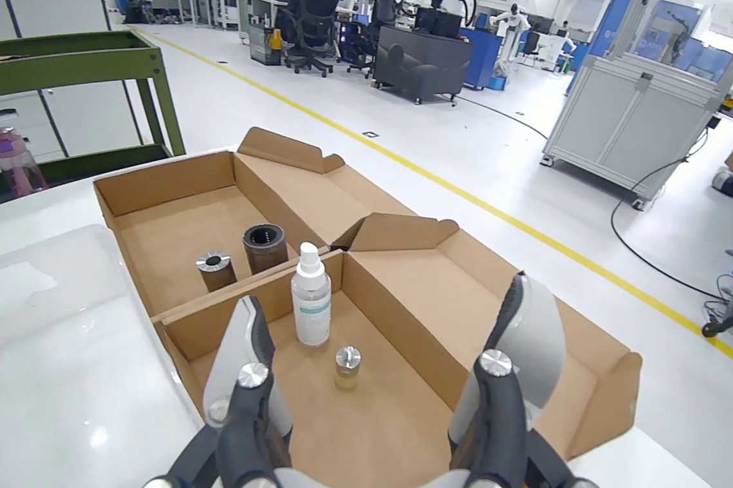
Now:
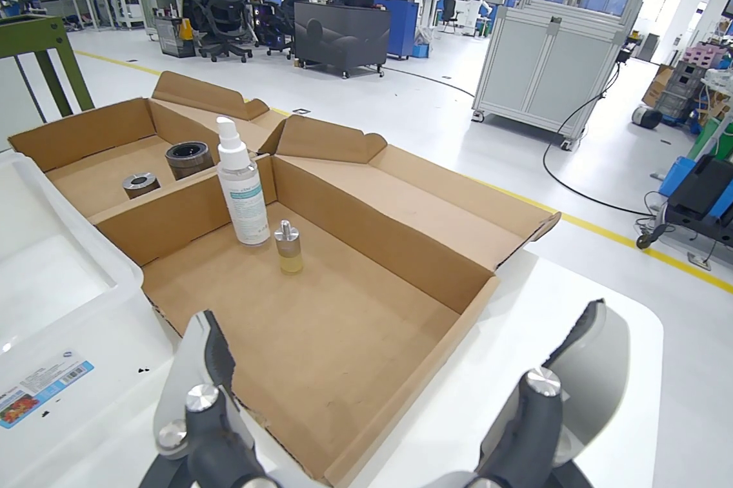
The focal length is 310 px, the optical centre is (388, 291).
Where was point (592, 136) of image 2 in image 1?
[667, 198]
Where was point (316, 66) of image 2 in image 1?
[391, 88]
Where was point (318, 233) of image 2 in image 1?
[377, 338]
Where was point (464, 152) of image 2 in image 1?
[527, 197]
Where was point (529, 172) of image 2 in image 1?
[594, 229]
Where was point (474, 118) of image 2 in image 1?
[543, 161]
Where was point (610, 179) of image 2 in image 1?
[682, 249]
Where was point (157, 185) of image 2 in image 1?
[230, 272]
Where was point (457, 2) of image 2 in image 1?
[541, 36]
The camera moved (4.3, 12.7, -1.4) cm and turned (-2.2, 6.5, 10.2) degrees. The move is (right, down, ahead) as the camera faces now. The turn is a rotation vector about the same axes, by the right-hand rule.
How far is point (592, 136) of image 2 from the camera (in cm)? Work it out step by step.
Match in image 1: (667, 198)
Lens distortion: too large to triangulate
Estimated depth: about 283.1 cm
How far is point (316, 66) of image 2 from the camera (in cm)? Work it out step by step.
Match in image 1: (391, 88)
Lens distortion: too large to triangulate
Estimated depth: about 365.4 cm
